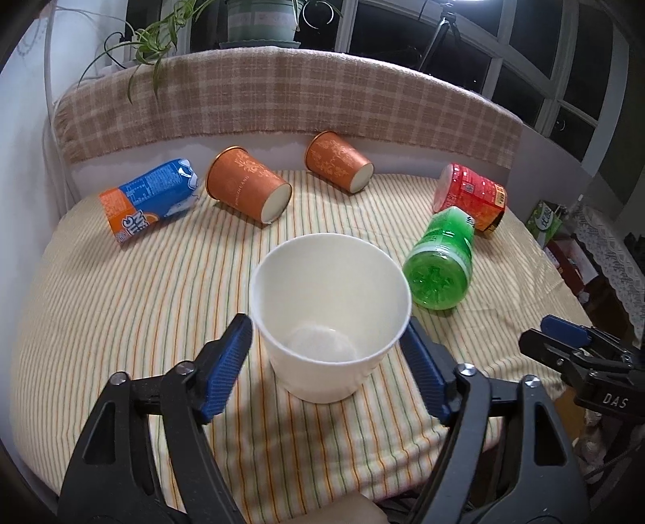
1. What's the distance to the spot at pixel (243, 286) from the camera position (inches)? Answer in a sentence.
In this image, the depth of the spot at pixel (243, 286) is roughly 8.5 in.
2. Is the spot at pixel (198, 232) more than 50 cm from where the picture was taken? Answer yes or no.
No.
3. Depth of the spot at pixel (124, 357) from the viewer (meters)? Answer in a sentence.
Relative to the camera, the spot at pixel (124, 357) sits at a depth of 0.144 m.
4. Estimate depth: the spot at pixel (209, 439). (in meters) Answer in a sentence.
The spot at pixel (209, 439) sits 0.121 m from the camera.
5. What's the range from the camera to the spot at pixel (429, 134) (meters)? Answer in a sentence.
The spot at pixel (429, 134) lies at roughly 0.374 m from the camera.
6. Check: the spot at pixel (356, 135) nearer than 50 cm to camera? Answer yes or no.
Yes.
